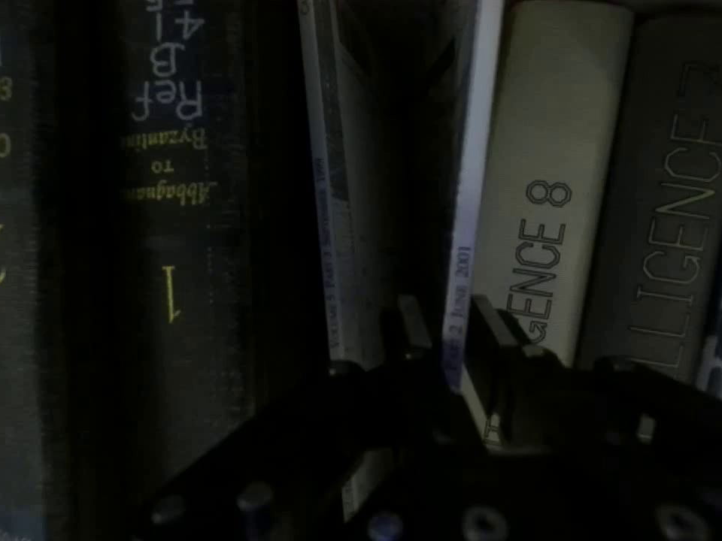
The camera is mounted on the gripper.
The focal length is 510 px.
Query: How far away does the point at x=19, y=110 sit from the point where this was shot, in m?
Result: 0.131 m
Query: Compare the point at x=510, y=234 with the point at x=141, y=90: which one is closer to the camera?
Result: the point at x=141, y=90
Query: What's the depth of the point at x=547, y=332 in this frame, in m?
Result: 0.185 m
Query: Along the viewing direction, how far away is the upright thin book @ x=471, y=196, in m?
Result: 0.127 m
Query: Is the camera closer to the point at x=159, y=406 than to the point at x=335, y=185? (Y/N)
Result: Y
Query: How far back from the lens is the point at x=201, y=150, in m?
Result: 0.138 m
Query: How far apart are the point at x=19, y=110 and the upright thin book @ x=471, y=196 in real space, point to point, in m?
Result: 0.118 m
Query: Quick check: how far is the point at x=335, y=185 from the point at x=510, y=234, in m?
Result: 0.067 m
